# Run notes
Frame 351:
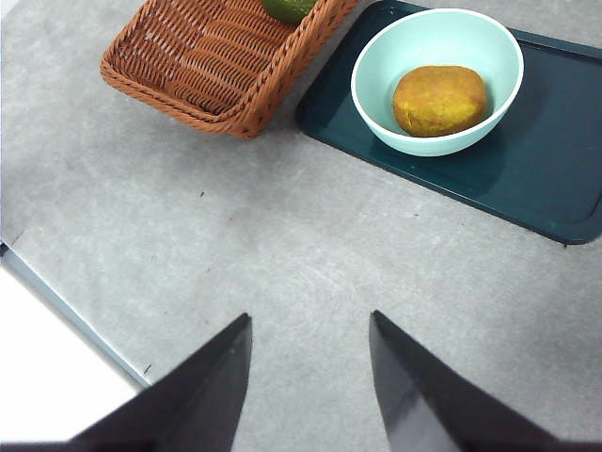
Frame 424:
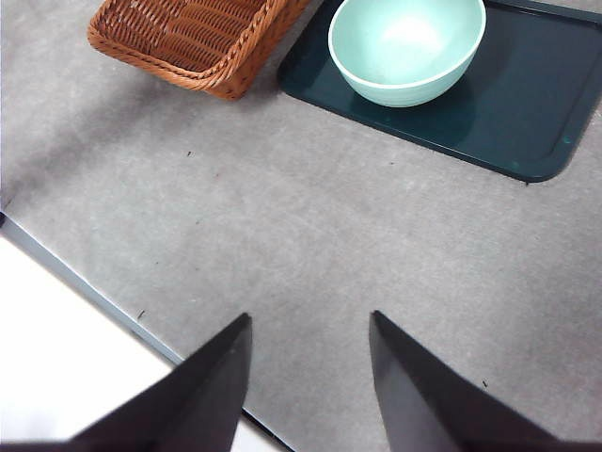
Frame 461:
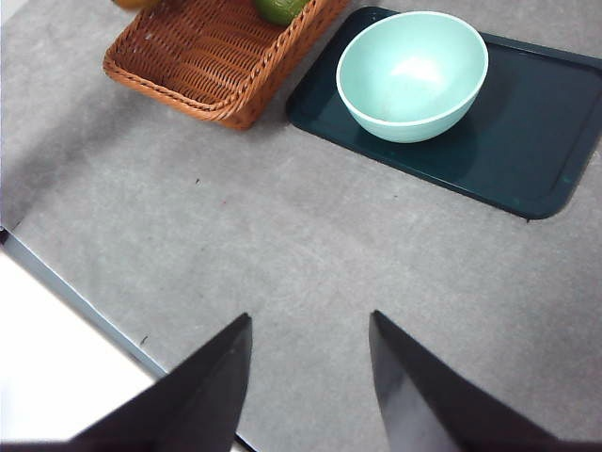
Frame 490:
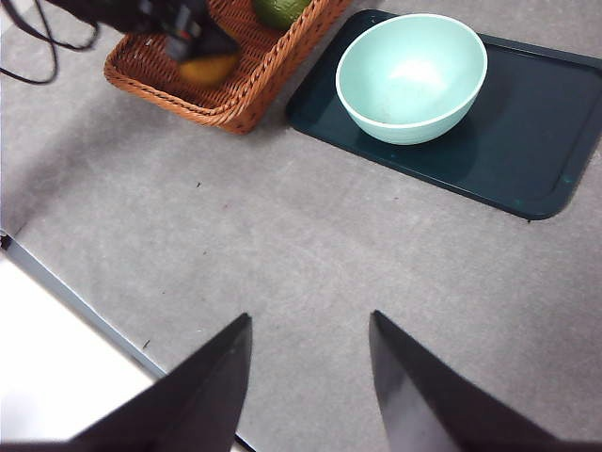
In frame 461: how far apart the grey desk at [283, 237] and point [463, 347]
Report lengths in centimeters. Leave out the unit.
16.9
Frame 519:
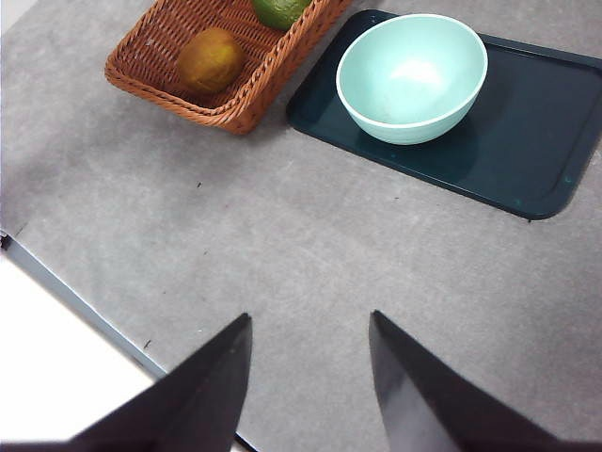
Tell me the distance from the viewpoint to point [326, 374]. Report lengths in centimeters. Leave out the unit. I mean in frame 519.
31.9
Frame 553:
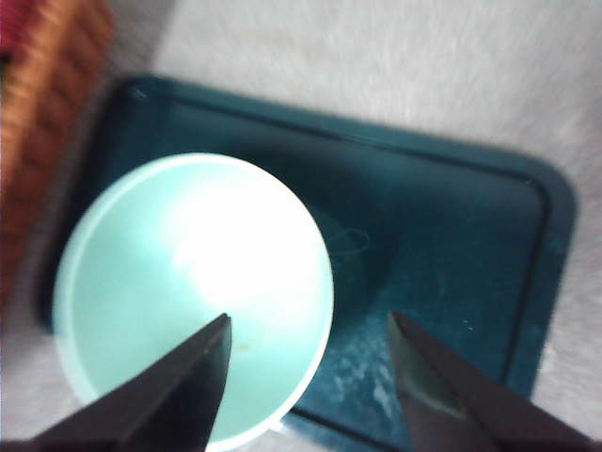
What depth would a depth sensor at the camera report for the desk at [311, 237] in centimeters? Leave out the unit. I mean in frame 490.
37.1
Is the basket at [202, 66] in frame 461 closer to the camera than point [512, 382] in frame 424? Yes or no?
No.
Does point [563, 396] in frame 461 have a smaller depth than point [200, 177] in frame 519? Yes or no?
Yes.
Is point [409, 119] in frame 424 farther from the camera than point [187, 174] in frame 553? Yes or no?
Yes.
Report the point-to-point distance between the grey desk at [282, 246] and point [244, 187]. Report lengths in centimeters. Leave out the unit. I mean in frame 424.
7.1
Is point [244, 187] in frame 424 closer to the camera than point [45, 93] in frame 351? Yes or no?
Yes.
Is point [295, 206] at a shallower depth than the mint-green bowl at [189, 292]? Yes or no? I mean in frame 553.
Yes.
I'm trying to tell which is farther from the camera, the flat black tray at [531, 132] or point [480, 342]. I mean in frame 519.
flat black tray at [531, 132]
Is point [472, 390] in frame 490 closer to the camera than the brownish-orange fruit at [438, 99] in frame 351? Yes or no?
Yes.
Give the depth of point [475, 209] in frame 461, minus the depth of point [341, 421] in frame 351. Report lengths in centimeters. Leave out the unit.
5.2
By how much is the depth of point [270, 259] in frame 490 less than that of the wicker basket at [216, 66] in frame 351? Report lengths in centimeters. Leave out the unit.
7.7
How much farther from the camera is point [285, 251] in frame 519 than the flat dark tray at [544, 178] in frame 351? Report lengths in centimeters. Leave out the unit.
5.7
